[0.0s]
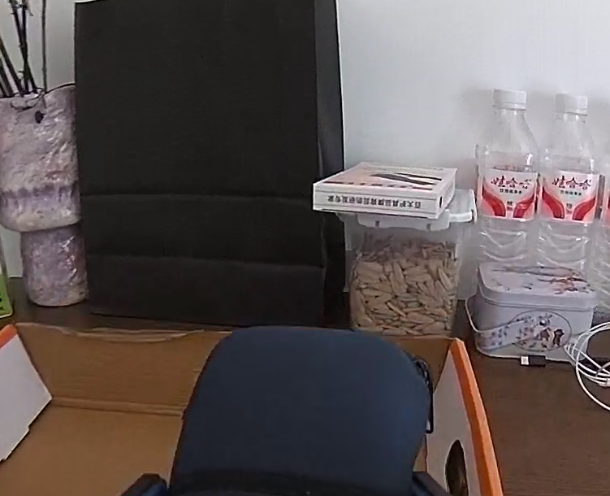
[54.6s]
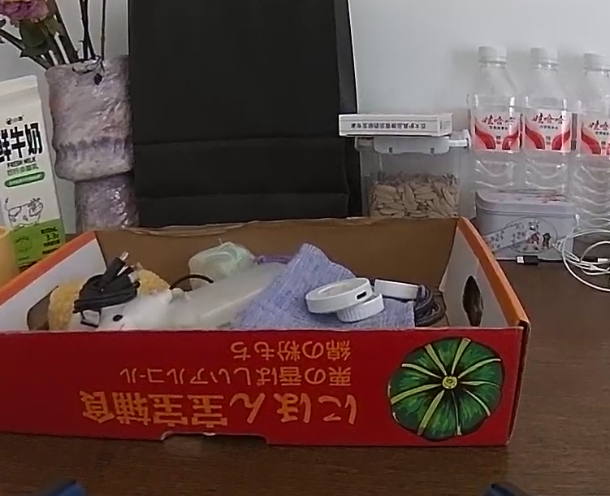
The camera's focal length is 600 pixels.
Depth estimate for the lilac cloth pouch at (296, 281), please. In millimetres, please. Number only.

368

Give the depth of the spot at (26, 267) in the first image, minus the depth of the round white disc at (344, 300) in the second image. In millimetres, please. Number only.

286

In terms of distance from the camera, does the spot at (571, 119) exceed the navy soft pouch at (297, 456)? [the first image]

Yes

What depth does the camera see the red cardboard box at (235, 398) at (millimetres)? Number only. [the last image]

302

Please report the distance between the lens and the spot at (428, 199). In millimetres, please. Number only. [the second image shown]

626

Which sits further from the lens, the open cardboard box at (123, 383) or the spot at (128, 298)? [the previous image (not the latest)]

spot at (128, 298)

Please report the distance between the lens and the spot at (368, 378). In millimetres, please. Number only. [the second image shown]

290

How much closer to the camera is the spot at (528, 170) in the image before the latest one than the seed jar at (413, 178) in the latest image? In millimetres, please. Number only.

84

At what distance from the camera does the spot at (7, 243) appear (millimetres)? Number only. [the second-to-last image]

668

